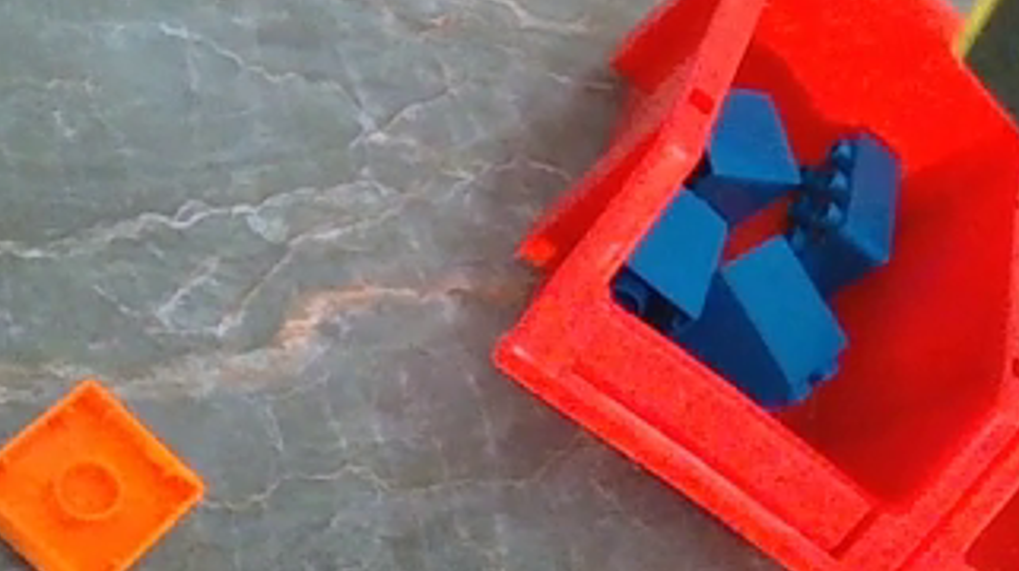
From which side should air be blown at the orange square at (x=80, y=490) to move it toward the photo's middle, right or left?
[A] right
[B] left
[B]
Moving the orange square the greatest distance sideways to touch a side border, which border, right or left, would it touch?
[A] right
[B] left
[A]
